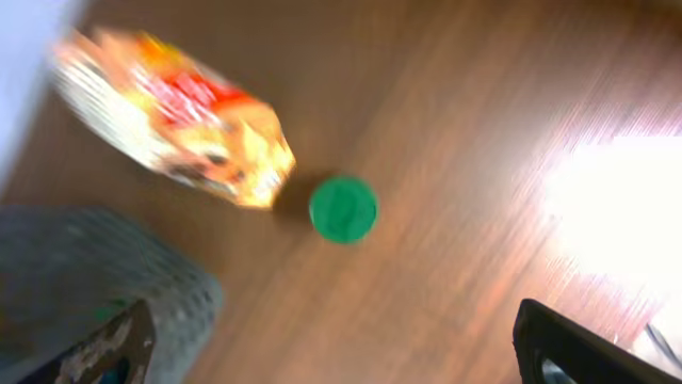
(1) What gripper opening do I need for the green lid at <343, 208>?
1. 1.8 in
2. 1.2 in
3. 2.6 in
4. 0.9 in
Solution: 3
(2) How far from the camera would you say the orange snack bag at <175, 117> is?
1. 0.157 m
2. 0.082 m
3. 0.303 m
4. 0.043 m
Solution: 3
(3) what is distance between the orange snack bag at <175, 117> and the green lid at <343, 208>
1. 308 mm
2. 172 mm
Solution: 2
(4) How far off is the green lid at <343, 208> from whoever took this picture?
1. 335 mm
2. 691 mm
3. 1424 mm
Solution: 1
